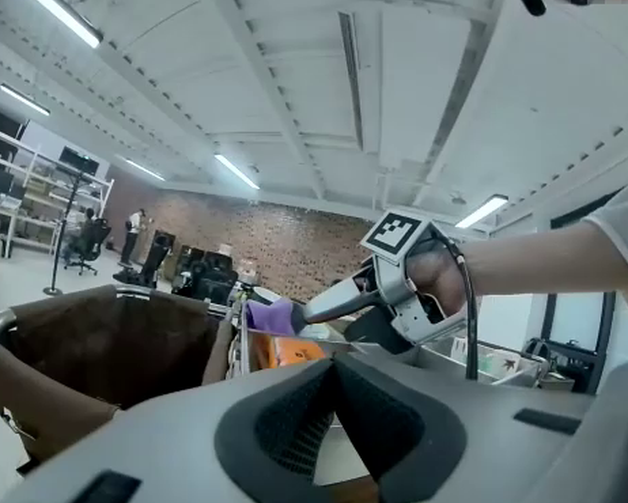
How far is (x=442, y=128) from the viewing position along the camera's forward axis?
1693mm

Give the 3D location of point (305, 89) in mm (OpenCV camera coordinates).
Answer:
(-118, -1647, 1775)

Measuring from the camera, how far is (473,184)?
7.712 feet

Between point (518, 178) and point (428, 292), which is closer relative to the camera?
point (428, 292)

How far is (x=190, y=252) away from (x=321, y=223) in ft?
9.614

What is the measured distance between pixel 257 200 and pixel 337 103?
9.778ft

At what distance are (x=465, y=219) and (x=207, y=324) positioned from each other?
337.5 centimetres

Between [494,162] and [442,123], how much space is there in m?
0.912

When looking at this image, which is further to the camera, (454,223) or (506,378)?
(454,223)

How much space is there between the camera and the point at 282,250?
413.8 centimetres

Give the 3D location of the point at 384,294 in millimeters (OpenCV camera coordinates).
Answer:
(71, 44, 200)

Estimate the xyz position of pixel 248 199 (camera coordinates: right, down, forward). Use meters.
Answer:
(-1.461, -1.154, 4.397)

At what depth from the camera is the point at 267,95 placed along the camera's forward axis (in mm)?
1720

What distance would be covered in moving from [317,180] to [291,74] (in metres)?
2.041

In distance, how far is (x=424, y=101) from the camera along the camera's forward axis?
1.211 meters

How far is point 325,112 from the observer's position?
2.039 m

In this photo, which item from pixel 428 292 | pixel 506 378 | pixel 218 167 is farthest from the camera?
pixel 218 167

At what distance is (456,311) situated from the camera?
0.608ft

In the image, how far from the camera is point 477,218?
2.417 meters

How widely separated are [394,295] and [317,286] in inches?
146.84

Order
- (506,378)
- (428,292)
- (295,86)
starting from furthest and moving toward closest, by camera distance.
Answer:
(295,86) → (506,378) → (428,292)

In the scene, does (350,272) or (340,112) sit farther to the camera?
(350,272)

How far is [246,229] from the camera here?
4.369 meters
